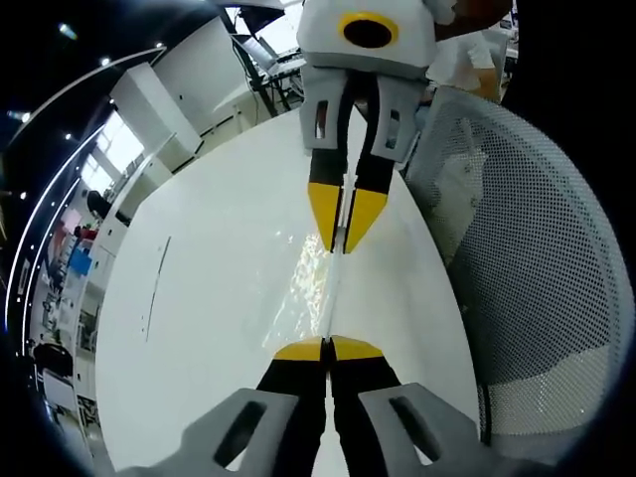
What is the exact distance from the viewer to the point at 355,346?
0.096m

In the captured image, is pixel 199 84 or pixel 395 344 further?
pixel 199 84

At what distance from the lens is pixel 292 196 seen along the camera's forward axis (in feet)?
1.233

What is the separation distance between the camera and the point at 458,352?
165 millimetres

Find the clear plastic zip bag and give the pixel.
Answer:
(316, 273)

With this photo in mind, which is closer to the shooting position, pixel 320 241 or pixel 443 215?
pixel 443 215

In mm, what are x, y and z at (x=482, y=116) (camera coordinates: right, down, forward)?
(170, -134, 150)

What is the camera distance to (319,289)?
10.25 inches

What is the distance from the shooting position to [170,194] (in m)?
0.680

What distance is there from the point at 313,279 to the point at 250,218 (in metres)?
0.193

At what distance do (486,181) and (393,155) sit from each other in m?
0.138

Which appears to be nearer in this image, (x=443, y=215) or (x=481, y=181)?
(x=481, y=181)

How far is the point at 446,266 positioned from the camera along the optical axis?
0.246 meters

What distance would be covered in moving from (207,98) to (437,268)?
491.2 cm

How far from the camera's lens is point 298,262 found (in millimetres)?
292

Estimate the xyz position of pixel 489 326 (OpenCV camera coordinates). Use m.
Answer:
(0.189, 0.099, 0.173)

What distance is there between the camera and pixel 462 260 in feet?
0.730

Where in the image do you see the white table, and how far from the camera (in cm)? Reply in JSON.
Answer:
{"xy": [199, 298], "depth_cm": 31.9}

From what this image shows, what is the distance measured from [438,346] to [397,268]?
0.345ft

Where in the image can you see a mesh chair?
[537, 288]
